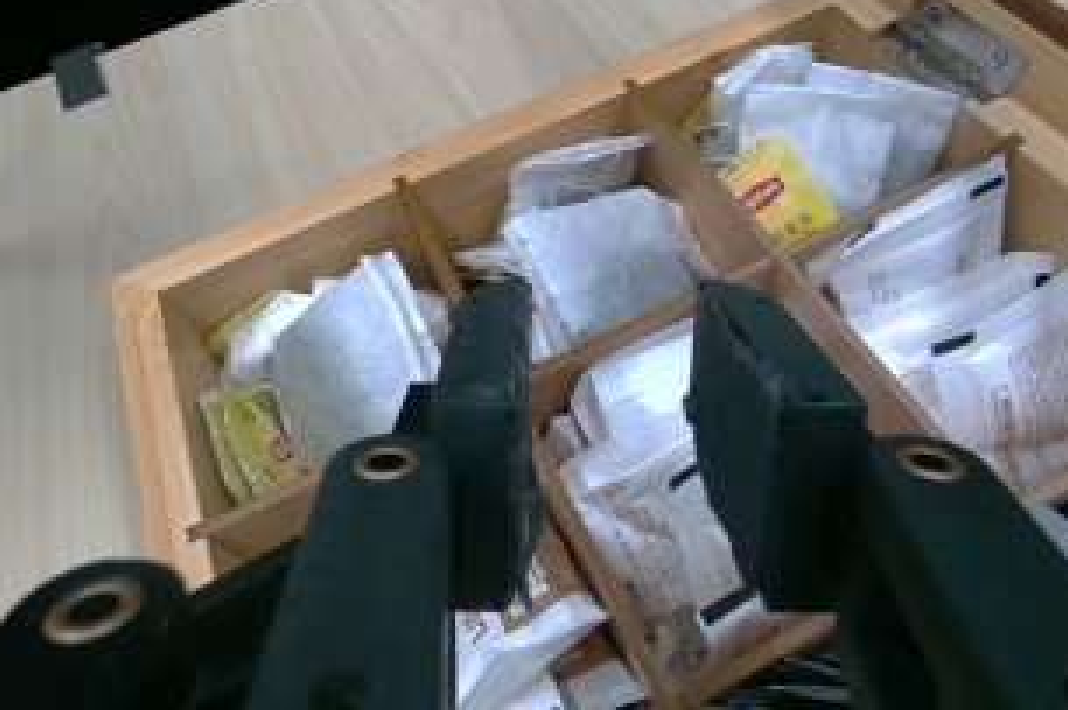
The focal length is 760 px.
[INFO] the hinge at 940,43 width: 1.8 cm
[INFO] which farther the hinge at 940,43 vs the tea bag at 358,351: the hinge
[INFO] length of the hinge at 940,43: 3.5 cm
